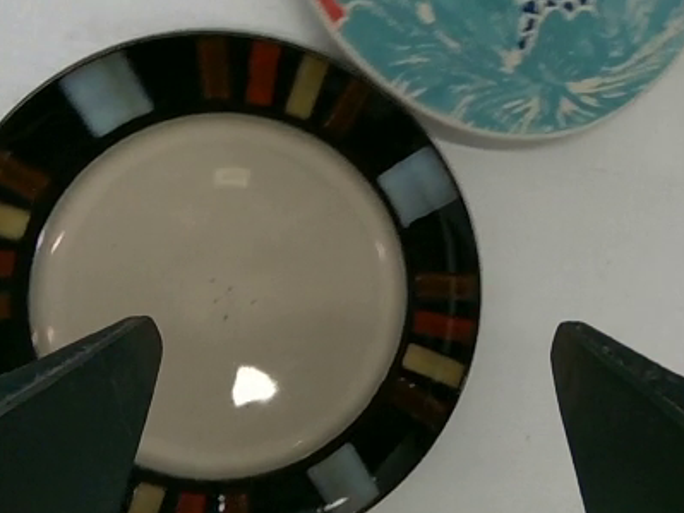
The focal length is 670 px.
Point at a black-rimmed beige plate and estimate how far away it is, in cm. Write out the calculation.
Pixel: (218, 184)
Edges: (22, 103), (409, 470)
Span in the image = √((409 − 22)² + (470 − 103)²) = 533 px
Physical span ≈ 22.2 cm
Depth = focal length × physical span ÷ span in the image = 670 × 22.2 ÷ 533 = 27.9 cm
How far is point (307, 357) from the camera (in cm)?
30.9
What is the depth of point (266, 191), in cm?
30.1
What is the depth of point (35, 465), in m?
0.097
